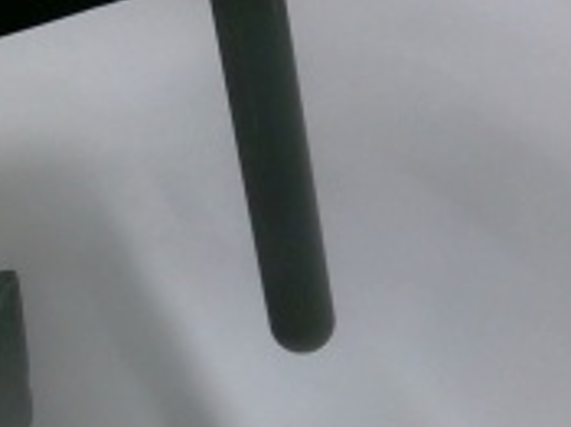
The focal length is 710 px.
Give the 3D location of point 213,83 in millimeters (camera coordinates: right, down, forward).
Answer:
(-38, -69, 382)

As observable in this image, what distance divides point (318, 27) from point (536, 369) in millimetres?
267

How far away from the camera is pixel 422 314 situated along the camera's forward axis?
227 mm

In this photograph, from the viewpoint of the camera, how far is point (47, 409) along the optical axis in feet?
0.73

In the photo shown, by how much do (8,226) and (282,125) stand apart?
0.23 meters

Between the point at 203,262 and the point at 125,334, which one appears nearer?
the point at 125,334

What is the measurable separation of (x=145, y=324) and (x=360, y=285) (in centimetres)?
7.6

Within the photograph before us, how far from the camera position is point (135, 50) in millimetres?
435

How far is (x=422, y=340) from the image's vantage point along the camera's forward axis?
0.715 feet

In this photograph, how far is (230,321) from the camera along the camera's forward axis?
24.0 centimetres

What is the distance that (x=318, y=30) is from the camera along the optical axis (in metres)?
0.41

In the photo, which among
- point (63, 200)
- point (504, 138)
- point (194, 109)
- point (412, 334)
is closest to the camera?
point (412, 334)

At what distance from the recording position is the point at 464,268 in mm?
239

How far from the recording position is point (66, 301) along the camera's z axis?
0.864 ft

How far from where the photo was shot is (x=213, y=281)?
0.844 feet

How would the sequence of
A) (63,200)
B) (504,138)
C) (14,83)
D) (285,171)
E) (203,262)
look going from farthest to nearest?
(14,83), (63,200), (504,138), (203,262), (285,171)

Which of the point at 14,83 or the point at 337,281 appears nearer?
the point at 337,281

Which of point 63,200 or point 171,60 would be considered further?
point 171,60

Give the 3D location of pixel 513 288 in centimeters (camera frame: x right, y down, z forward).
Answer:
(7.3, 2.4, 22.8)

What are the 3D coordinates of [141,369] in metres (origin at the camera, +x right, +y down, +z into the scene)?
(-0.047, 0.051, 0.229)

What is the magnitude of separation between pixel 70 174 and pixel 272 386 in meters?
0.17

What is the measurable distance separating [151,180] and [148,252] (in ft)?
0.17
